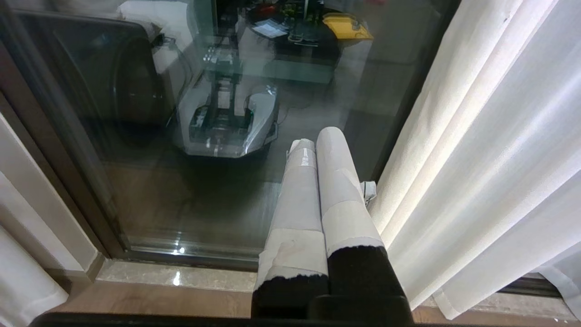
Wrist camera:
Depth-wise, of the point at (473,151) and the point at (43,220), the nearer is the point at (473,151).
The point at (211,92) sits 63.9 centimeters from the camera.
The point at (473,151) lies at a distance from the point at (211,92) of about 52.9 centimeters.
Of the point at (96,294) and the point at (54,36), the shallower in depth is the point at (54,36).
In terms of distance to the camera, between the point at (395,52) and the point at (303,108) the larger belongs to the point at (303,108).
